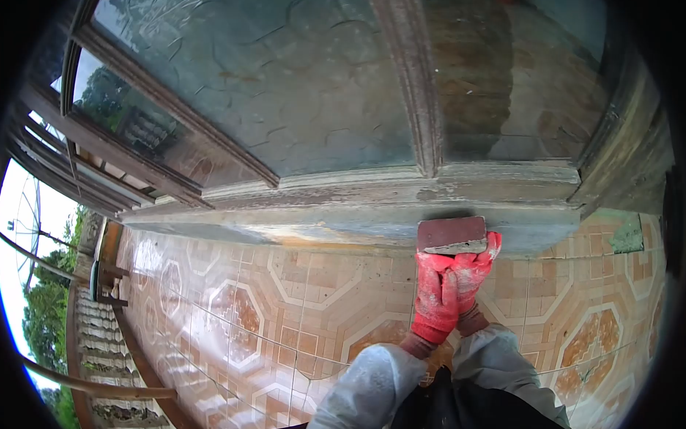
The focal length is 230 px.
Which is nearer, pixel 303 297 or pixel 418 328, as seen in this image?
pixel 418 328

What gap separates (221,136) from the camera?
21.8cm

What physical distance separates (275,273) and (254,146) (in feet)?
1.700

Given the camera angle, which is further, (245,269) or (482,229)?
(245,269)

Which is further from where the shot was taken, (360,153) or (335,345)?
(335,345)

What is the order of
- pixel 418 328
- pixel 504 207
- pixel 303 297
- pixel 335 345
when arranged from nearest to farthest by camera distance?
pixel 504 207, pixel 418 328, pixel 335 345, pixel 303 297

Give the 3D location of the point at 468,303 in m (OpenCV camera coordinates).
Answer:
(0.216, 0.150, 0.319)

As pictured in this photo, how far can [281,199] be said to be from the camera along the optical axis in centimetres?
35.7

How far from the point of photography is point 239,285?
72.7 cm

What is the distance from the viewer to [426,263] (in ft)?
1.037

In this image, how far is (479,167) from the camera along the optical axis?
210 millimetres

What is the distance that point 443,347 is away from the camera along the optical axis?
42.5 centimetres

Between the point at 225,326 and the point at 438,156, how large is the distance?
866 mm

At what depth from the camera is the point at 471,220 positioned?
0.270 meters

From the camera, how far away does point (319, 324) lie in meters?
0.562

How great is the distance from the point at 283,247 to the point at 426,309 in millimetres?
494

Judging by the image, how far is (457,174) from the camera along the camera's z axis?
0.735 ft

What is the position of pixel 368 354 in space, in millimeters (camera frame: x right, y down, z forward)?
(45, 237, 326)

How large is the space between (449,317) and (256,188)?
1.178 ft

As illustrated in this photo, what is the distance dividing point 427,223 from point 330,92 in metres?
0.216

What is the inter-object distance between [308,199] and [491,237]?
0.896ft

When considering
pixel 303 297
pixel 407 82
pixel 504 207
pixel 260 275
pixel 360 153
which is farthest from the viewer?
pixel 260 275

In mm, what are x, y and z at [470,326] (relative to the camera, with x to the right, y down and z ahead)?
(222, 191, 309)
